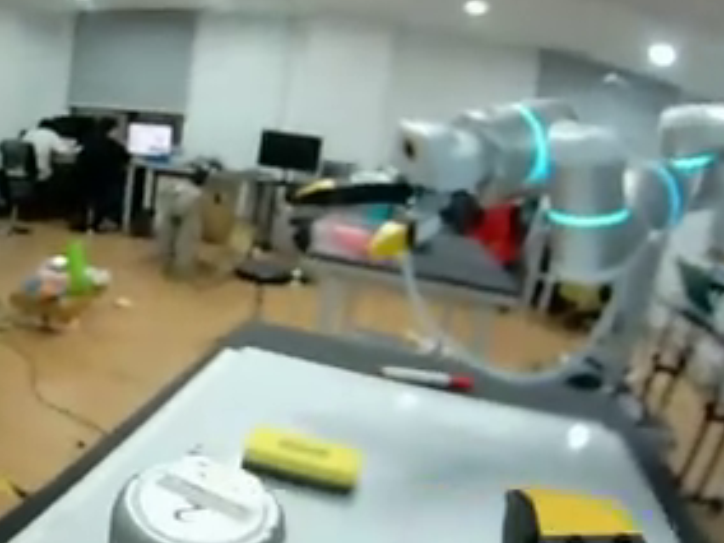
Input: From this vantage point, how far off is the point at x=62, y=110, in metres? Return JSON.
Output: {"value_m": 5.151}
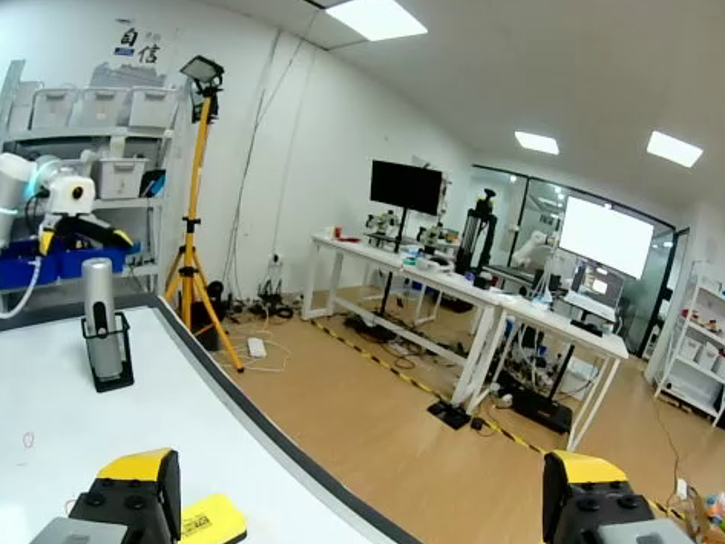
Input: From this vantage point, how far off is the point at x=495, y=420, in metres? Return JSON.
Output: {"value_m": 1.754}
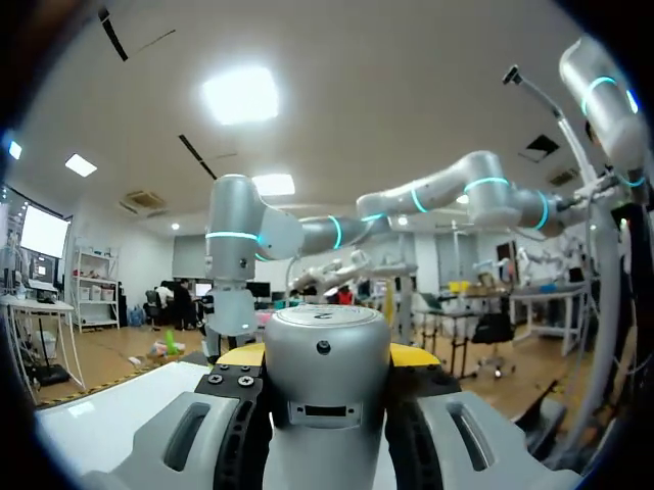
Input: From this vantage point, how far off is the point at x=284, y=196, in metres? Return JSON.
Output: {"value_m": 3.672}
